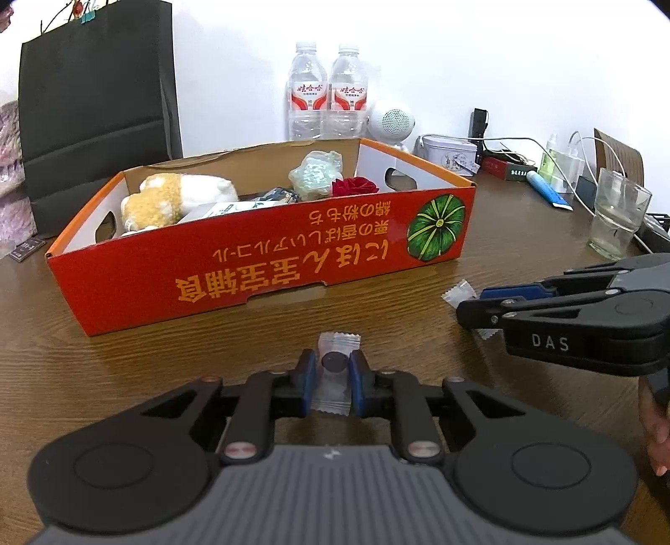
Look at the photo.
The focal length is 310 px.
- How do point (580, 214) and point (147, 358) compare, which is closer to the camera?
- Point (147, 358) is the nearer one.
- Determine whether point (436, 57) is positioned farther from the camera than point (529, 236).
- yes
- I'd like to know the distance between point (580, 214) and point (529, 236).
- Roughly 237 millimeters.
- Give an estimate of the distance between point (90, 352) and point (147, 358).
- They're about 52 millimeters apart.
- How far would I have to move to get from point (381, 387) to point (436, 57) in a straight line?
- It comes to 616 millimeters.
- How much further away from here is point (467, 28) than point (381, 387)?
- Roughly 328 millimeters.
